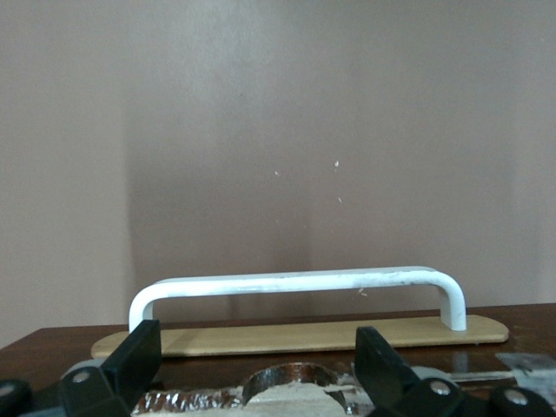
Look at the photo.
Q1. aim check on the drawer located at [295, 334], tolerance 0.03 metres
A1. Yep

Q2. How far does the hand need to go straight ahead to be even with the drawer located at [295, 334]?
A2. 0.017 metres

